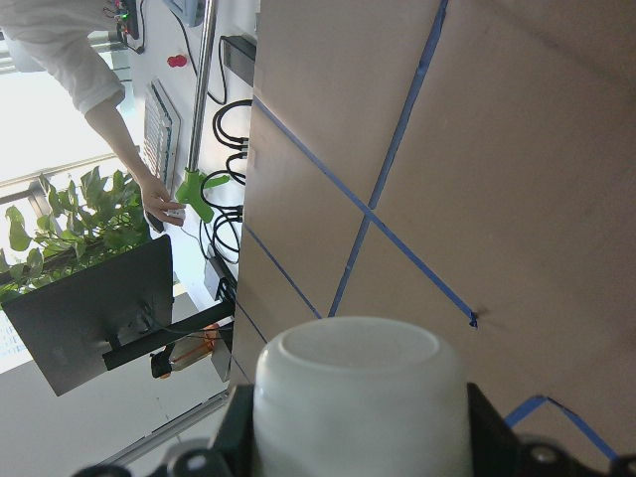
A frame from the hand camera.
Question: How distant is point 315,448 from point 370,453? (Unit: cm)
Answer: 1.3 centimeters

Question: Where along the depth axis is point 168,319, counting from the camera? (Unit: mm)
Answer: 1169 millimeters

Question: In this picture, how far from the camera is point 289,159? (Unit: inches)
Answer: 23.4 inches

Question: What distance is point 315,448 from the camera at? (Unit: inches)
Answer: 4.2 inches

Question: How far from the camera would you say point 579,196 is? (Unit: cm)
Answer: 31.5 centimeters

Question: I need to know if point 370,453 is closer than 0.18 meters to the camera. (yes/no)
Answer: Yes

